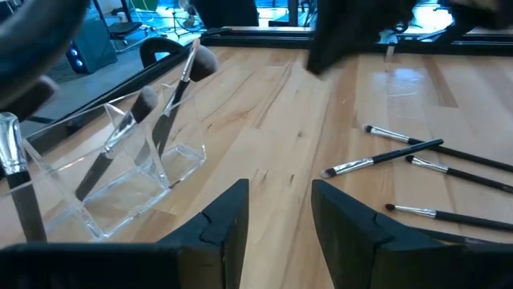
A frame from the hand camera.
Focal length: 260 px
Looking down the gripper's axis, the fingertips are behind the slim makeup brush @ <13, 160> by 74 millimetres.
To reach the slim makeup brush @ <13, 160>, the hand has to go left.
